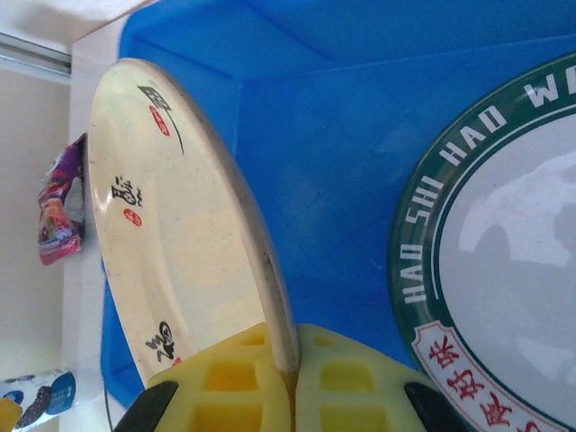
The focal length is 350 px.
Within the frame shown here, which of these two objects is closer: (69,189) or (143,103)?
(143,103)

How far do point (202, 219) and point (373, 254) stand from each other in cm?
11.6

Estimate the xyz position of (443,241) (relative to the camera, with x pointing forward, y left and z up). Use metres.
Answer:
(0.170, -0.076, -0.012)

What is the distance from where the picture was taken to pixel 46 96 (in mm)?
561

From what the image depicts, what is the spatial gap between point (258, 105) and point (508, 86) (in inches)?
6.60

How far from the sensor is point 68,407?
1.691ft

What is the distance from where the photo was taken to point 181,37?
19.9 cm

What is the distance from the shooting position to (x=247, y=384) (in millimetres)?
73

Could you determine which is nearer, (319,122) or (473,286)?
(473,286)

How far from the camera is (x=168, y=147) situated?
0.127 meters

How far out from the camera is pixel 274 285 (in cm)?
6.8

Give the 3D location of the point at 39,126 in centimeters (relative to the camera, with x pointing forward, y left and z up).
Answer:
(55.5, 39.2, 14.2)

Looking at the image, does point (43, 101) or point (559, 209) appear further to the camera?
point (43, 101)

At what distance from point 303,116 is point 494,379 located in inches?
7.25

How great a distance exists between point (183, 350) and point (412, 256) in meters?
0.118

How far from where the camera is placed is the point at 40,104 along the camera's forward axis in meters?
0.556

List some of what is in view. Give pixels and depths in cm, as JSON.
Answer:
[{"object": "cream plate", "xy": [181, 234], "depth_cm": 14.6}, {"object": "blue bin", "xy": [342, 135], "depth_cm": 22.4}]

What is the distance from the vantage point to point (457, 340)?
164 millimetres
